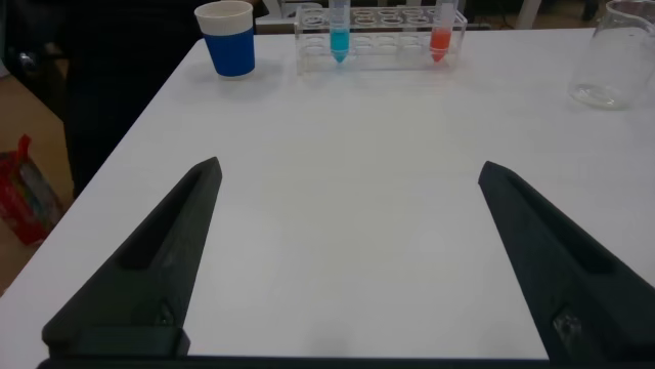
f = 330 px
Of the pair pixel (144, 34) and pixel (373, 235), the one farther out is pixel (144, 34).
The photo places pixel (380, 190) at a depth of 317 mm.
Of pixel (248, 90) and pixel (272, 154), the one sitting further away is pixel (248, 90).
Pixel (333, 247) sits 270 mm from the camera.
